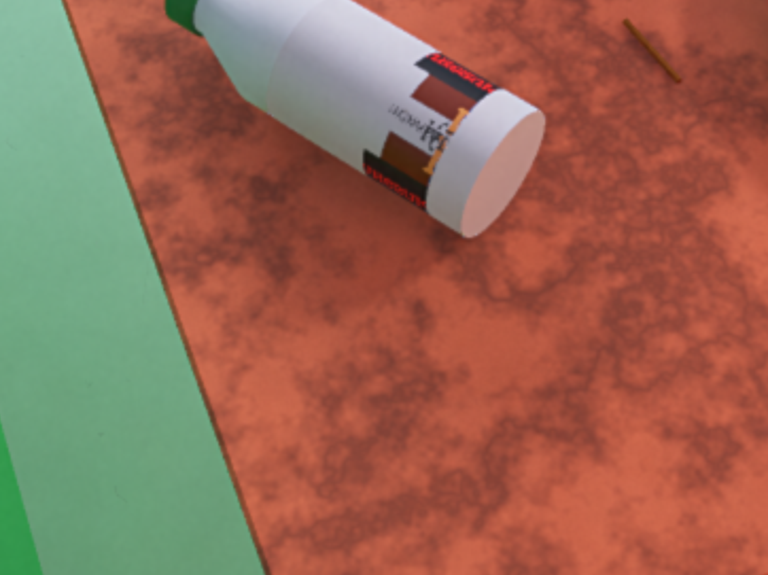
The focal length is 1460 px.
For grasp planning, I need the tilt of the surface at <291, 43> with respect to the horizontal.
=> 26°
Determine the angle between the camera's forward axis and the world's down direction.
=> 28°
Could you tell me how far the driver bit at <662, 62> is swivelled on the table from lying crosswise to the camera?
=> 58°
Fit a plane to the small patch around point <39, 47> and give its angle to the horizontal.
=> 0°
